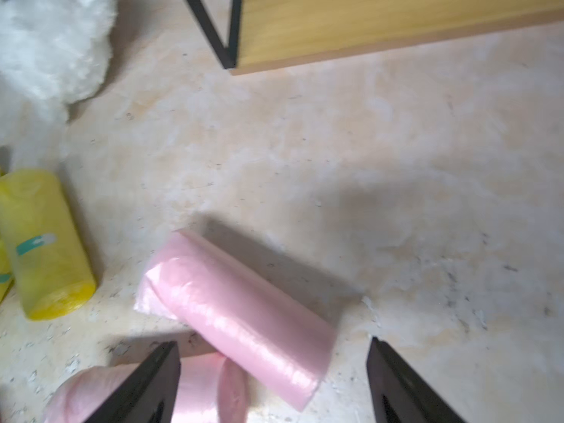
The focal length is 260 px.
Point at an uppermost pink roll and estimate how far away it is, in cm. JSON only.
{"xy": [199, 288], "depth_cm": 16.9}
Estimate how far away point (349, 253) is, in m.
0.19
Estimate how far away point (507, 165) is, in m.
0.17
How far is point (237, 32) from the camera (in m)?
0.26
